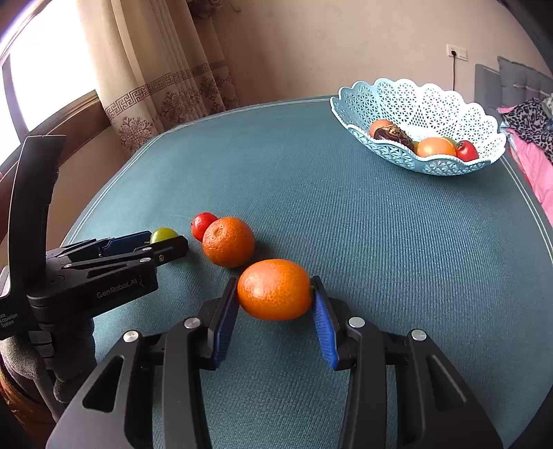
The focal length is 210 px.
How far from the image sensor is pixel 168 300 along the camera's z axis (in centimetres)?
15.3

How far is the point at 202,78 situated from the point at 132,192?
89.1cm

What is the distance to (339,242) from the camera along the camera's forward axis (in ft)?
0.51

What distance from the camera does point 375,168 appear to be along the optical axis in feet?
0.66

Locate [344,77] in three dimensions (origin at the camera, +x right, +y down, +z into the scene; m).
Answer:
(0.440, -0.938, 1.034)

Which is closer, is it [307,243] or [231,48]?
[307,243]

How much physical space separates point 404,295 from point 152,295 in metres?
0.20

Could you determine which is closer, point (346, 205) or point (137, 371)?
point (137, 371)

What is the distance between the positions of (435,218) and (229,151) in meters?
0.28

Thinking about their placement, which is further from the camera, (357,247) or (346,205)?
(346,205)

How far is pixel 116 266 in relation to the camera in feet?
0.31

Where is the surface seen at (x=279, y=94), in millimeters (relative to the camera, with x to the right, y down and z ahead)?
(33, -885, 1213)

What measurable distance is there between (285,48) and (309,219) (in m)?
1.35

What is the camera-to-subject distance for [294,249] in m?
0.16

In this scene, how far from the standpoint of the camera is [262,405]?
9.1 centimetres

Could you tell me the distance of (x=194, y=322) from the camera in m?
0.07

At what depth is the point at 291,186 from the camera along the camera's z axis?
0.21 meters

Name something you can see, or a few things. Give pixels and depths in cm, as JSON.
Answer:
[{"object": "light-blue lattice basket", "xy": [432, 100], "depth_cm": 20.6}]
